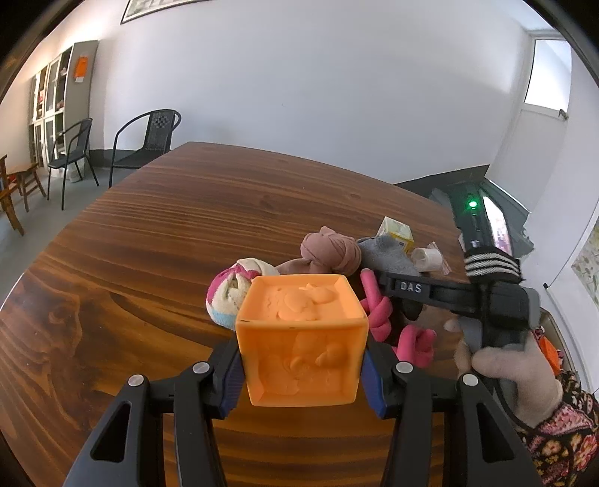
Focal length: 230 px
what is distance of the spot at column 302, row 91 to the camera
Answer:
~139 centimetres
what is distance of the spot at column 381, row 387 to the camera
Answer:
~7 centimetres
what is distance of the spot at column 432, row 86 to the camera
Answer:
~118 centimetres
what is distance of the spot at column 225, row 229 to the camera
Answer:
~29 centimetres
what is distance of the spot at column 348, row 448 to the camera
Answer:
~13 centimetres
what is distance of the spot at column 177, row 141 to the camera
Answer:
~169 centimetres
